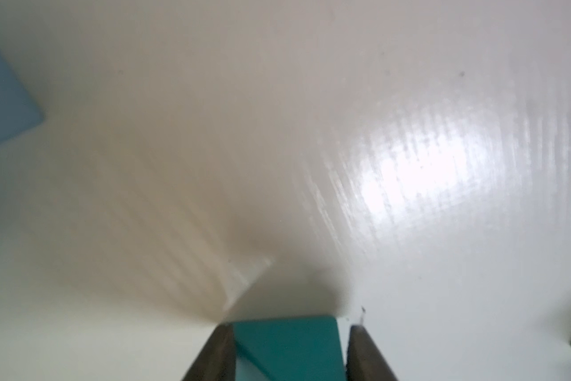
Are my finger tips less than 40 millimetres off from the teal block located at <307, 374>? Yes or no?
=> yes
